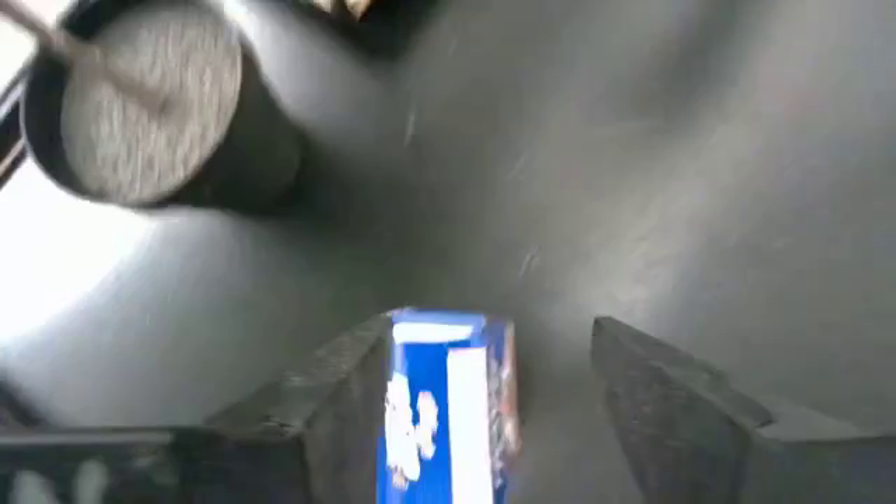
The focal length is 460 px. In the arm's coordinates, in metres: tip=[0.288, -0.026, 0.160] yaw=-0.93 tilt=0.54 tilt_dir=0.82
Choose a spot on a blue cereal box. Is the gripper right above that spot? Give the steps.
Blue cereal box: at (447, 406)
Where the gripper would land: (499, 338)
Offset right in the picture ≈ -0.017 m
Offset up in the picture ≈ -0.022 m
Picture right, in the arm's axes = (cos(yaw), sin(yaw)) = (cos(-0.93), sin(-0.93)) = (0.598, -0.802)
Picture up, in the arm's axes = (-sin(yaw), cos(yaw)) = (0.802, 0.598)
Move = offset right · picture right + offset up · picture up = -0.017 · (0.598, -0.802) + (-0.022) · (0.802, 0.598) = (-0.028, 0.000) m
Goal = tip + move = (0.288, -0.026) + (-0.028, 0.000) = (0.260, -0.026) m
Length of the move = √((-0.028)² + 0.000²) = 0.028 m
Lined up (within 0.02 m)? 0.028 ≥ 0.02, so no
